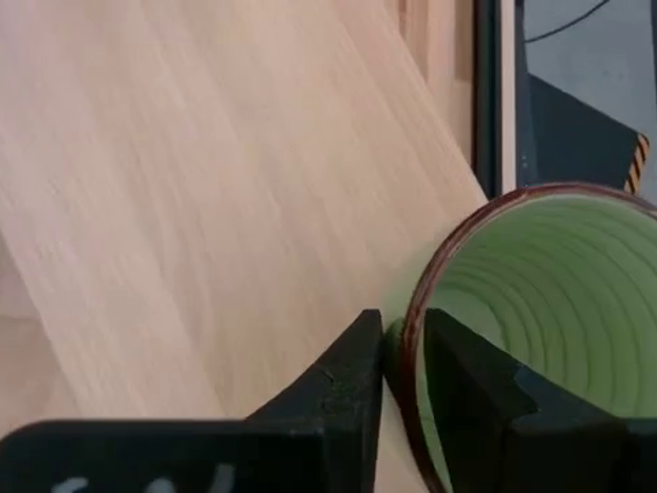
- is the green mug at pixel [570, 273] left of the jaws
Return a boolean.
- false
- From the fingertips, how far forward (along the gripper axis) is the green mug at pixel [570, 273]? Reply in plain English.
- In the pointing direction, the distance still to close between the jaws and the green mug at pixel [570, 273] is 0.028 metres.
